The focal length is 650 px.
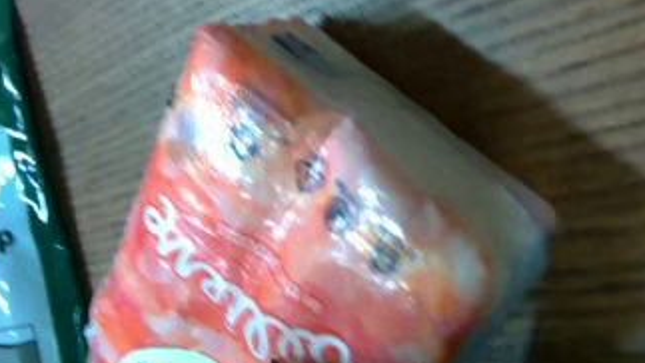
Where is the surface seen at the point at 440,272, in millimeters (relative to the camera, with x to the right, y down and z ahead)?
(14, 11, 76)

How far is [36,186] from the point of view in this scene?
0.158 metres

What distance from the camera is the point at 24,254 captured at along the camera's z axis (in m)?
0.161

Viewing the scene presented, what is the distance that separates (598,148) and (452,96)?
2.3cm

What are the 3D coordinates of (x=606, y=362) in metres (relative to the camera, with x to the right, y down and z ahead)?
(0.041, 0.026, 0.090)

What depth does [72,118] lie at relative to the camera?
6.07 inches

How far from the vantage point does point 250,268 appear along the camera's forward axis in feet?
0.301

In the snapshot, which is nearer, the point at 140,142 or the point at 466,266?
the point at 466,266

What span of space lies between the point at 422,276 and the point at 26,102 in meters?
0.119

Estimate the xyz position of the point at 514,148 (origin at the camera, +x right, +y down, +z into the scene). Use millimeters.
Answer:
(28, -5, 92)

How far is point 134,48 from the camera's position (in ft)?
0.449

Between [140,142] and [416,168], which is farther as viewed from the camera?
[140,142]

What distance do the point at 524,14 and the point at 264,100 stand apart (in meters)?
0.038

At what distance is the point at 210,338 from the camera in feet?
0.326

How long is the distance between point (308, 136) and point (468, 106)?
1.06 inches

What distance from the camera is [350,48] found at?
0.105m

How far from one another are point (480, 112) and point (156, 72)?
7.0 cm

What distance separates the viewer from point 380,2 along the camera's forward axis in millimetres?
100

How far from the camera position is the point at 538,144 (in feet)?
0.293
